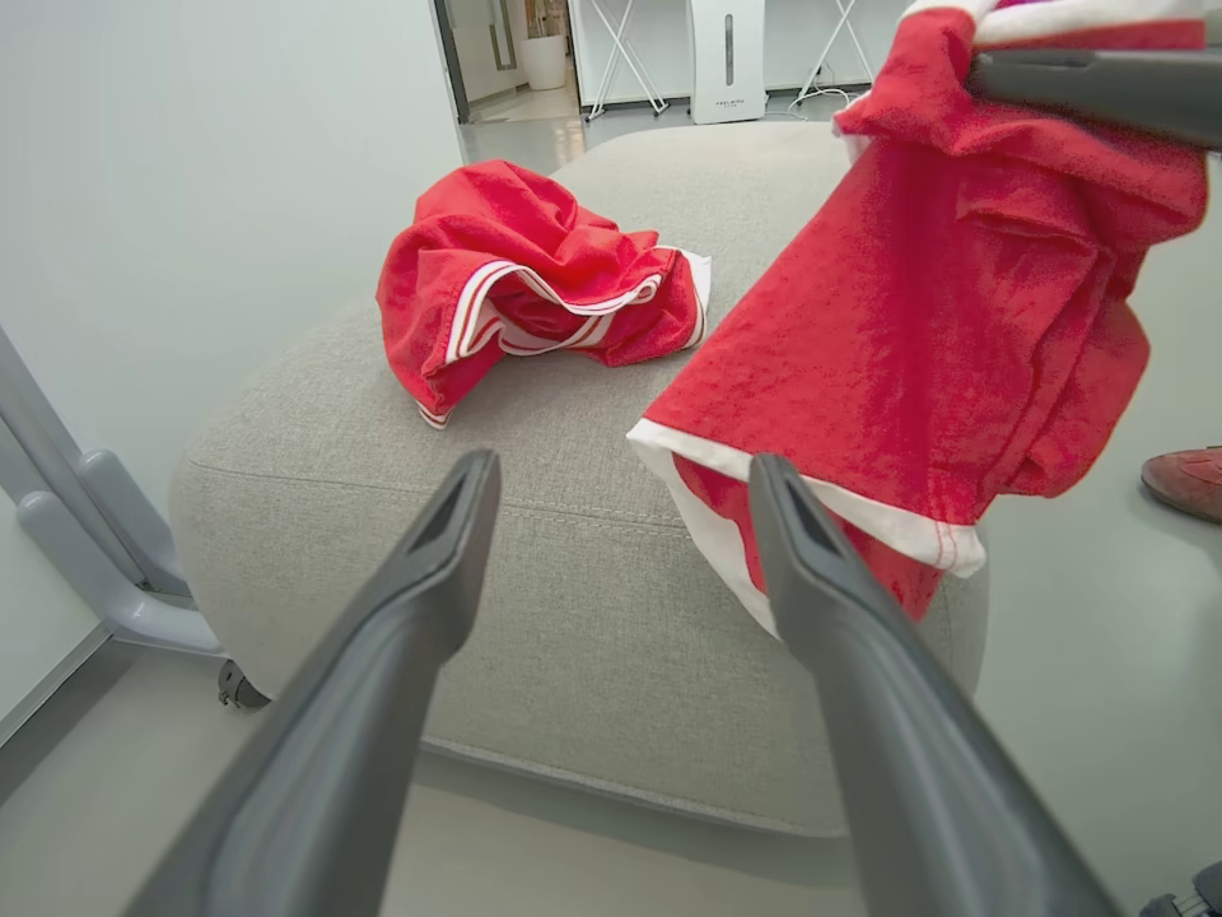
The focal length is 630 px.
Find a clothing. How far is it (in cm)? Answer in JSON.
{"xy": [518, 278], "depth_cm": 33.2}
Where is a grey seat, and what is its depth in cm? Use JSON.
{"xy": [620, 689], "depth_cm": 34.3}
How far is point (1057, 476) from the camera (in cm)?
18.1
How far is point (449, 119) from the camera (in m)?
1.233
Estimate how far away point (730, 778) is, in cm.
35.7
